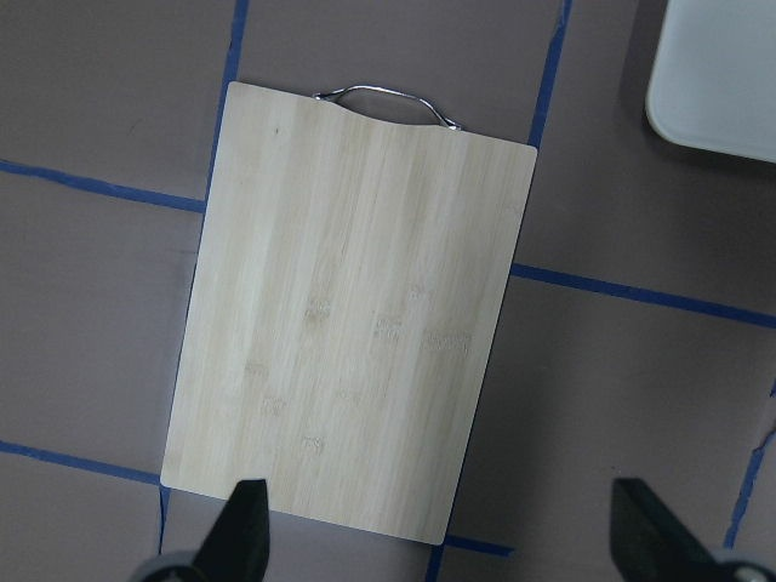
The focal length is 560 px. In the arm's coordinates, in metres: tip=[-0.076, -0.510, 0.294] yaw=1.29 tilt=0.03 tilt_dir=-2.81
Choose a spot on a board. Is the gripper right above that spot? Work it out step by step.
Board: pixel (359, 235)
Where the gripper would land: (416, 334)
Offset right in the image: about -0.043 m
Offset up in the image: about 0.079 m
Image right, in the arm's axes = (cos(yaw), sin(yaw)) = (cos(1.29), sin(1.29)) = (0.277, 0.961)
Image up, in the arm's axes = (-sin(yaw), cos(yaw)) = (-0.961, 0.277)
Move = offset right * image right + offset up * image up = -0.043 * (0.277, 0.961) + 0.079 * (-0.961, 0.277) = (-0.088, -0.019) m
New position = tip + move = (-0.076, -0.510) + (-0.088, -0.019) = (-0.164, -0.529) m
Distance to move = sqrt((-0.088)^2 + (-0.019)^2) = 0.090 m
Lined up (within 0.02 m)? 0.090 >= 0.02, so no
